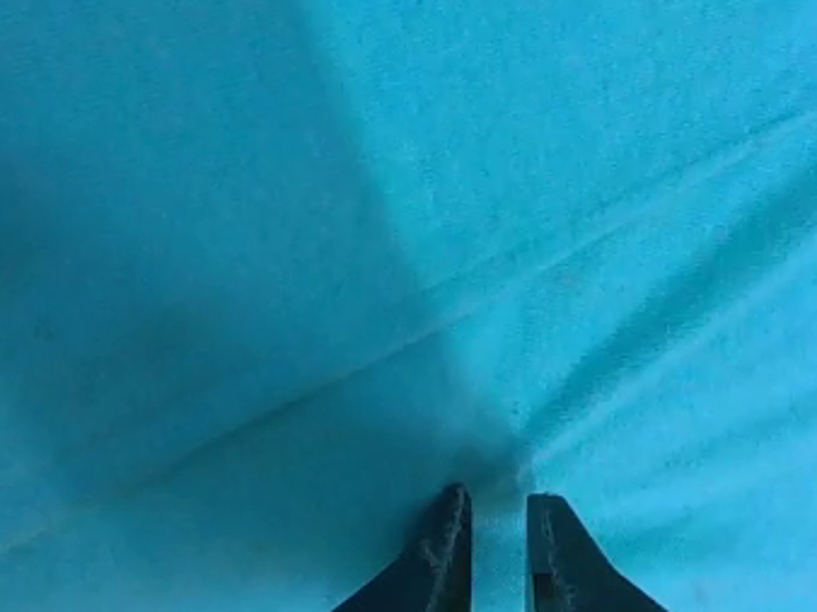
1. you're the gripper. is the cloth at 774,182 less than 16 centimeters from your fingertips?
yes
